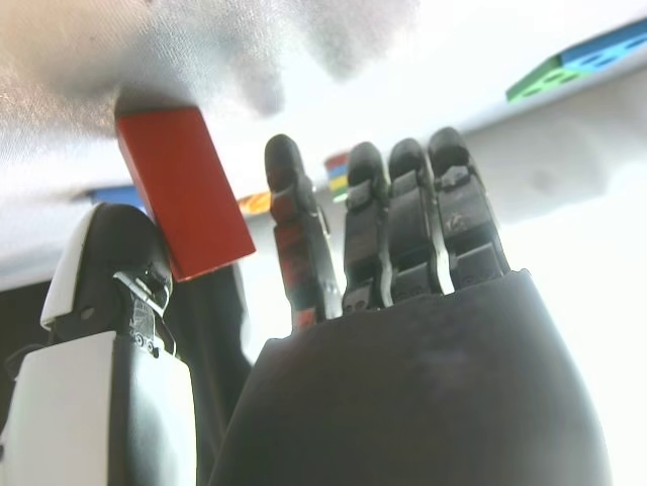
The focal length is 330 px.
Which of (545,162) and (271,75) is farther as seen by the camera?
(545,162)

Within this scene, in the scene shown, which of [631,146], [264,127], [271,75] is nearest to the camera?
[271,75]

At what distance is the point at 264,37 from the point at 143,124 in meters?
0.056

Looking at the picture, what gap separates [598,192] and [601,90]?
0.093m

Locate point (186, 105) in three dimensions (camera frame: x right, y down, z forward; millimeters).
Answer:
(-59, -57, 124)

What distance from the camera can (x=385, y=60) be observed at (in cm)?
13.3

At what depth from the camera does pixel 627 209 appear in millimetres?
303

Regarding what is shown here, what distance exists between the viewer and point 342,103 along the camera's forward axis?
168 millimetres

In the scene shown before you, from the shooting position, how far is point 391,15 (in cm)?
10.3

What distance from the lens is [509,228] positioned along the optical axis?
0.364 m

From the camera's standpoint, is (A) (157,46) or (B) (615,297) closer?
(A) (157,46)

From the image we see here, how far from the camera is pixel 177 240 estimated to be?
0.117 meters

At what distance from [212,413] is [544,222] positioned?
818 millimetres

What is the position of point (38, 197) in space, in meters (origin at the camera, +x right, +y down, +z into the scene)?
(-0.164, -0.032, 0.174)

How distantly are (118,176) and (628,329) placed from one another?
450 mm

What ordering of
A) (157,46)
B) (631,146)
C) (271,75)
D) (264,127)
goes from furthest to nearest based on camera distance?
(631,146) → (264,127) → (271,75) → (157,46)

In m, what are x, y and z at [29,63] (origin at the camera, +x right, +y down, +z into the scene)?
(-0.077, -0.048, 0.078)

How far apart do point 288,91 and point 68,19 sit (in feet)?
0.258

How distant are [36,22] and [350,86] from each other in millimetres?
109

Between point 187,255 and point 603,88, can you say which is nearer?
point 187,255

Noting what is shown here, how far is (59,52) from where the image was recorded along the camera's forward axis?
7.8 centimetres

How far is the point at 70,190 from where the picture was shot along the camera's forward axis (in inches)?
7.03

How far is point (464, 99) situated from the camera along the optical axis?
221 millimetres
